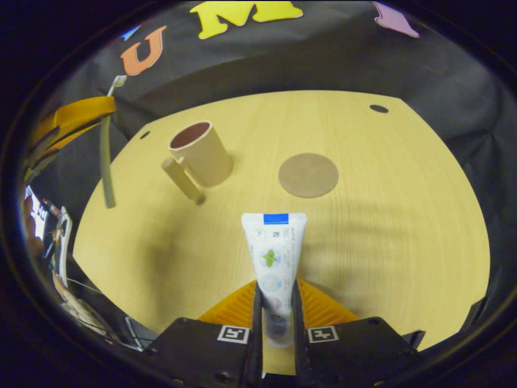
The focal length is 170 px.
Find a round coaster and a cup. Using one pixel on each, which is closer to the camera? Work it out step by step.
Round coaster: at (307, 175), depth ≈ 25.7 cm
Cup: at (198, 150), depth ≈ 20.8 cm
Comparison: 20.8 < 25.7
Closer: cup
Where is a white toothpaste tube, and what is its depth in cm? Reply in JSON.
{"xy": [273, 229], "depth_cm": 11.1}
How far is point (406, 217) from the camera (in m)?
0.200
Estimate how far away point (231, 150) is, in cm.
31.4
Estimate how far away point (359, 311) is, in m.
0.149
